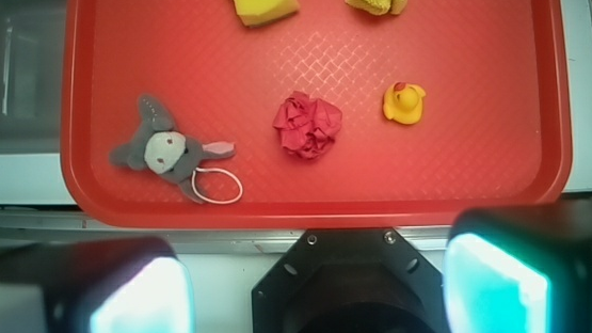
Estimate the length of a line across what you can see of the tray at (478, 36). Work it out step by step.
Real span ≈ 41.9 cm
Edges: (65, 52), (564, 52)
Span in the image = 564 − 65 = 499 px
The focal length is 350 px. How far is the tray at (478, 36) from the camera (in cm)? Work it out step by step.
Depth = focal length × real span ÷ span in the image = 350 × 41.9 ÷ 499 = 29.4 cm
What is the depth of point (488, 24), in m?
0.298
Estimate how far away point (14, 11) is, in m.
0.295
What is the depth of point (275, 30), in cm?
29.4
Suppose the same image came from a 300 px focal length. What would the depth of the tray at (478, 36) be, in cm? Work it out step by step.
Depth = focal length × real span ÷ span in the image = 300 × 41.9 ÷ 499 = 25.2 cm
